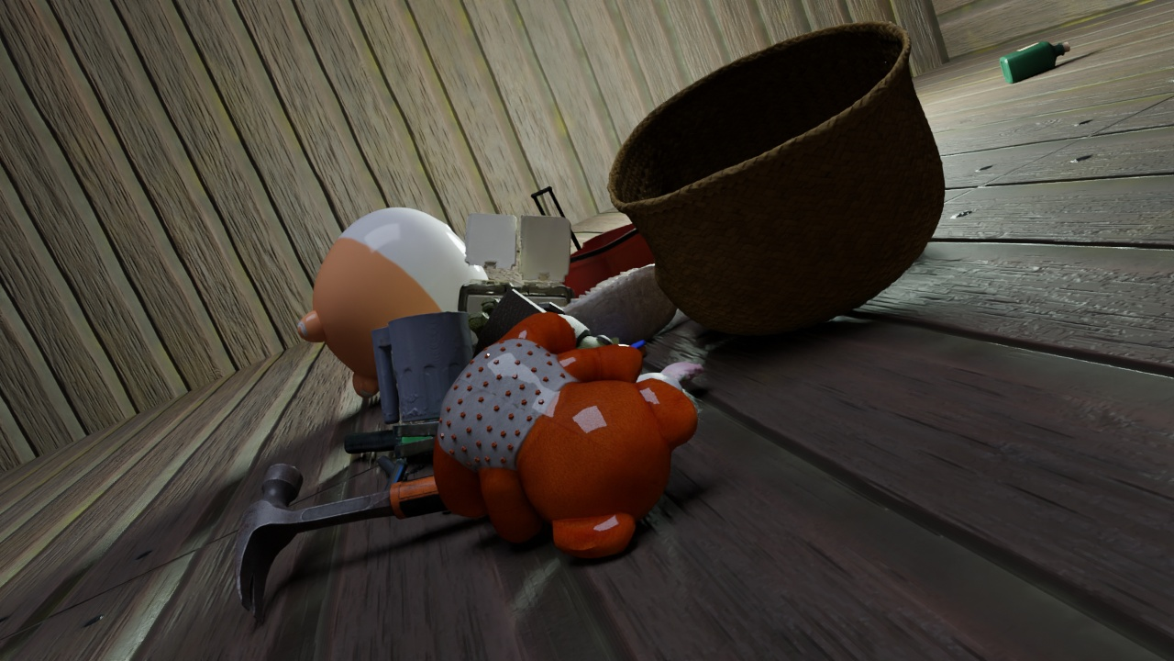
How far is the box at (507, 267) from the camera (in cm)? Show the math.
Endpoints: (474, 213), (474, 354)
Physical size ≈ 17.3 cm
Size in pixels = 354 - 213 = 141 px
Focal length ≈ 840 px
Distance from the camera = focal length · physical size / size in pixels = 840 · 17.3 / 141 = 103.1 cm
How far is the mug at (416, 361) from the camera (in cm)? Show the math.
Endpoints: (422, 314), (422, 421)
Physical size ≈ 11.1 cm
Size in pixels = 421 - 314 = 107 px
Distance from the camera = focal length · physical size / size in pixels = 840 · 11.1 / 107 = 87.1 cm
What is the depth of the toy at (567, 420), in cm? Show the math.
Endpoints: (445, 395), (668, 478)
Physical size ≈ 16.2 cm
Size in pixels = √((668 - 445)² + (478 - 395)²) = 238 px
Distance from the camera = focal length · physical size / size in pixels = 840 · 16.2 / 238 = 57.2 cm
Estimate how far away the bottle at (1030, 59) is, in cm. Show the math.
Endpoints: (1002, 72), (1069, 46)
Physical size ≈ 15.8 cm
Size in pixels = √((1069 - 1002)² + (72 - 46)²) = 72 px
Distance from the camera = focal length · physical size / size in pixels = 840 · 15.8 / 72 = 184.3 cm
